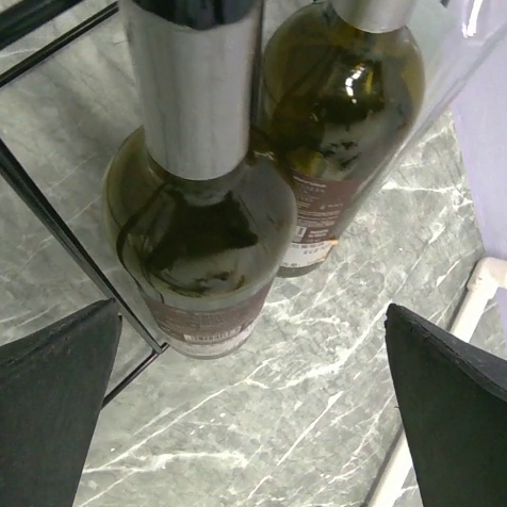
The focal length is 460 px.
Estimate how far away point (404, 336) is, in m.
0.130
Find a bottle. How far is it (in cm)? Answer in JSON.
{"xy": [200, 205], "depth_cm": 14.6}
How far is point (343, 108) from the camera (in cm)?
18.6
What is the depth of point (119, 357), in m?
0.332
